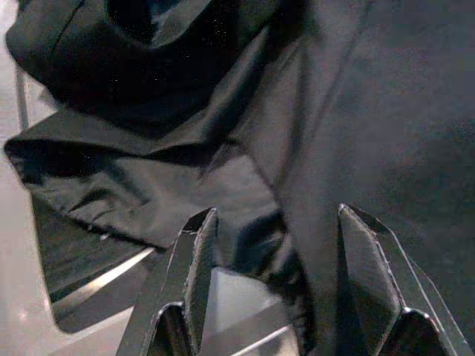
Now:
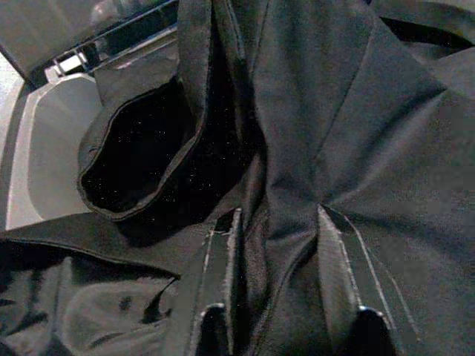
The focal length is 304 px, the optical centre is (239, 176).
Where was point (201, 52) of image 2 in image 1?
out of view
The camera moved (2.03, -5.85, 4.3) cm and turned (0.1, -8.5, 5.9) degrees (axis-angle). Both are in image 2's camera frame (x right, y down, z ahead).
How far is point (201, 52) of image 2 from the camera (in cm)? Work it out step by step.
In image 1: out of view, so can't triangulate
Depth: about 10.0 cm
